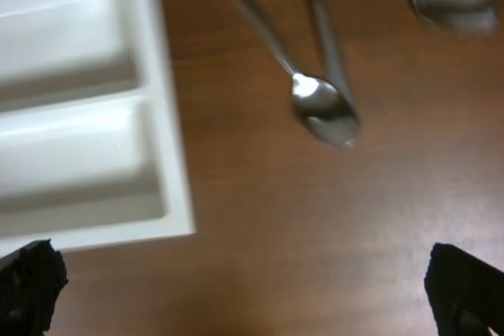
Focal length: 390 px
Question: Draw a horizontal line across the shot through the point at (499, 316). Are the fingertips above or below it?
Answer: above

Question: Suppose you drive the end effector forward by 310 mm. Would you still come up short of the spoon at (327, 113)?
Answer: no

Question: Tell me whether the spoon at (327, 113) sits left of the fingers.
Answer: no

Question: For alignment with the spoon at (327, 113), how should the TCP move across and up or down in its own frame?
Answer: right 75 mm; down 65 mm

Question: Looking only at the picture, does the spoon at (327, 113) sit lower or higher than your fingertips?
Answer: higher

